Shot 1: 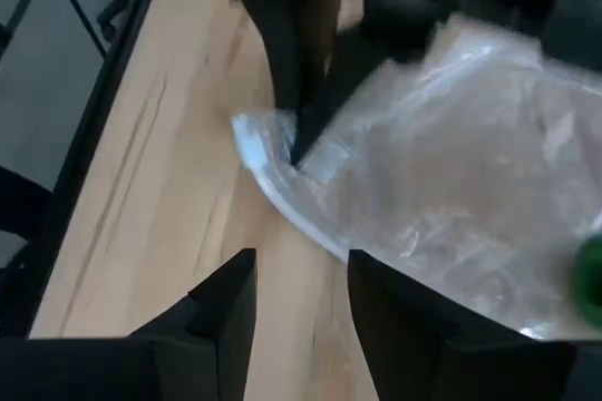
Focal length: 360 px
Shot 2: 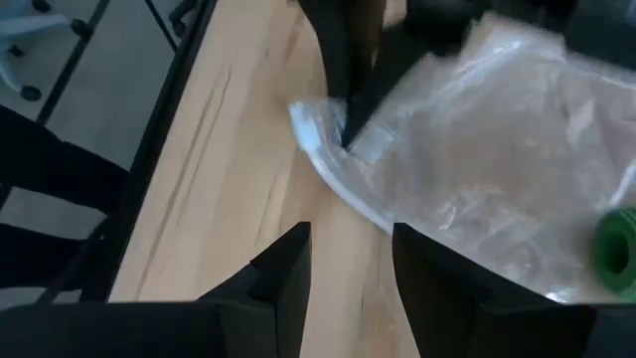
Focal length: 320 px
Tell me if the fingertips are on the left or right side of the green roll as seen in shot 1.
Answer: left
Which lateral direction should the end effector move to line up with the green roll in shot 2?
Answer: right
